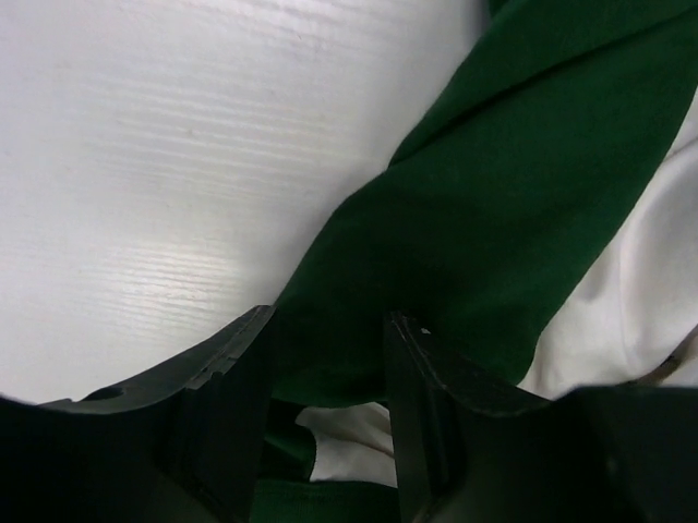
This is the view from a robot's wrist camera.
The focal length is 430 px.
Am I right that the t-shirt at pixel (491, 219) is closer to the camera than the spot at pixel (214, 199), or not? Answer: yes
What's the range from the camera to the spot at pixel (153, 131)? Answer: 0.147 m
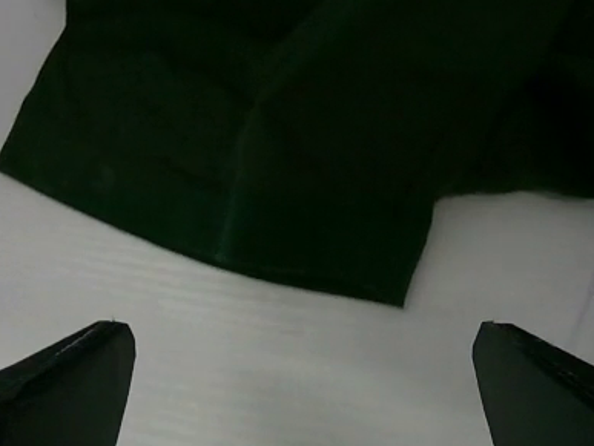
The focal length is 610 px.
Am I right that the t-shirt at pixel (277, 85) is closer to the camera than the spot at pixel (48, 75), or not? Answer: yes
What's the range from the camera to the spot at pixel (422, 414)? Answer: 0.201 m
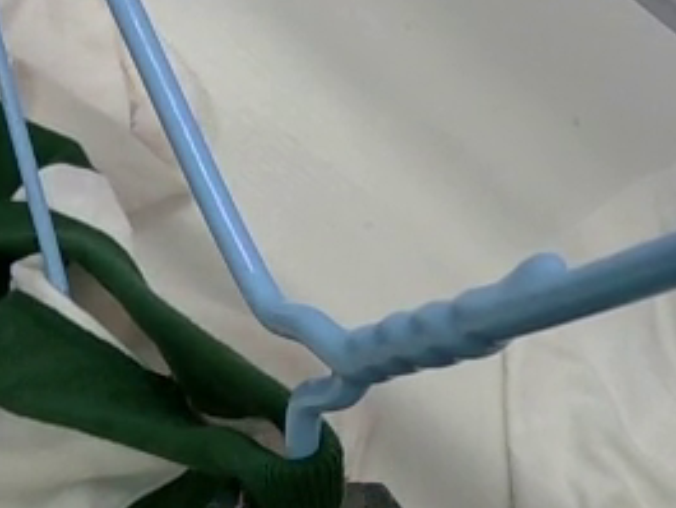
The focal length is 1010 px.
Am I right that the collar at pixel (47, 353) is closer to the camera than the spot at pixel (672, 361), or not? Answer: yes
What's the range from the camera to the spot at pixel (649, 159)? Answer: 0.532 m
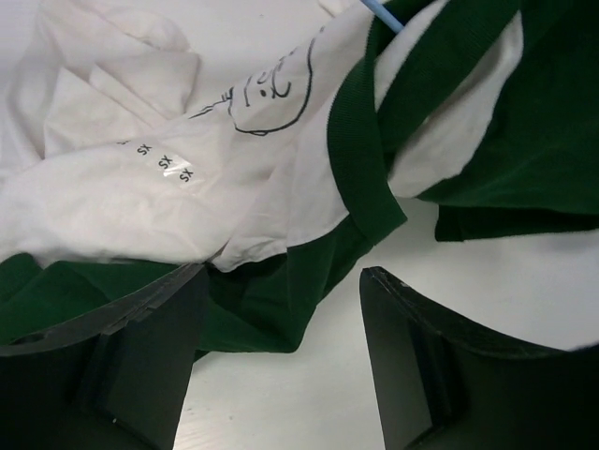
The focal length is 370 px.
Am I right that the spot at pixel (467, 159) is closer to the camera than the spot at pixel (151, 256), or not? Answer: yes
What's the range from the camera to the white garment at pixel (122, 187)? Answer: 0.270 m
